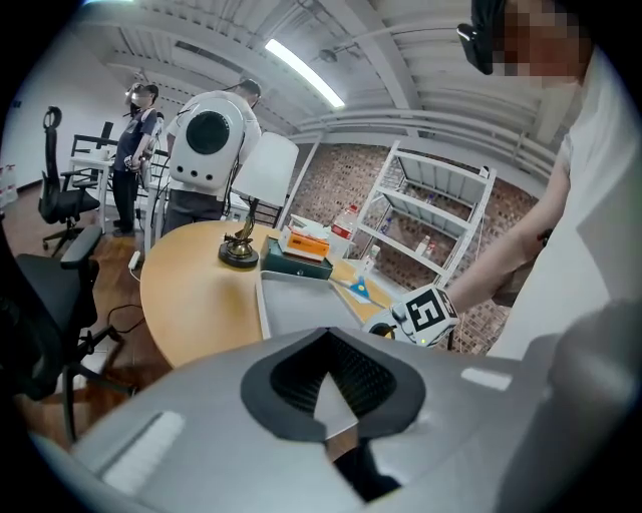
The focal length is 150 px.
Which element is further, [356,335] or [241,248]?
[241,248]

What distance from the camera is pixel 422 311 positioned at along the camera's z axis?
0.641 feet

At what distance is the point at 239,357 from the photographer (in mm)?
61

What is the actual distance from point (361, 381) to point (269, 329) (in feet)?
0.856

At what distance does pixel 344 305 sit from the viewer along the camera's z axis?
49.5 cm

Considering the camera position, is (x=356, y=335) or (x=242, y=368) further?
(x=356, y=335)

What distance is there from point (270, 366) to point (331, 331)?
49 mm

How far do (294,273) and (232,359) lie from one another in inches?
17.51

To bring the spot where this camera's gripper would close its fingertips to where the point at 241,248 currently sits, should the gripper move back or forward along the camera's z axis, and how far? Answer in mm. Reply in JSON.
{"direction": "forward", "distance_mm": 342}

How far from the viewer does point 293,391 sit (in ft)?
0.218

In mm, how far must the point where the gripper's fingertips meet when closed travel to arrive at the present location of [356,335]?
20

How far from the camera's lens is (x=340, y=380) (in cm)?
8.7

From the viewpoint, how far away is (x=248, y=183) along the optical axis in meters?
0.362

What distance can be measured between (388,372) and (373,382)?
1.5 centimetres

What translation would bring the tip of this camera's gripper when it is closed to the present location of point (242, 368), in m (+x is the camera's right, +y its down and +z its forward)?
(-0.045, -0.003, -0.056)

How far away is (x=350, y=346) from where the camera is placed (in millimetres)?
79

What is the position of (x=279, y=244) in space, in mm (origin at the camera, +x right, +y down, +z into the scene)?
(-163, -38, 517)

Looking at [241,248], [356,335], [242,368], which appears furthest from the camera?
[241,248]

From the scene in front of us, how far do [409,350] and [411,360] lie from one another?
0.010m

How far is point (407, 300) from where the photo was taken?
0.737 ft

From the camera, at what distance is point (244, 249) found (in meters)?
0.460

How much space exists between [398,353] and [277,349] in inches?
2.61

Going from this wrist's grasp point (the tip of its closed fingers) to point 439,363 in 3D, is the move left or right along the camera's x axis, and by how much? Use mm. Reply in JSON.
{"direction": "right", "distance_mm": 47}

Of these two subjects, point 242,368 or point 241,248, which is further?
point 241,248

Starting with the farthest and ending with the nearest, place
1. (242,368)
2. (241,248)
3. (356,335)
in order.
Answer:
(241,248) > (356,335) > (242,368)

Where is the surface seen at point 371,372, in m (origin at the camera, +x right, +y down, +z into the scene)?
(0.023, 0.059, 0.064)

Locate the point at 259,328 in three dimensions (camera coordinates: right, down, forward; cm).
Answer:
(-13.9, 15.2, 28.4)
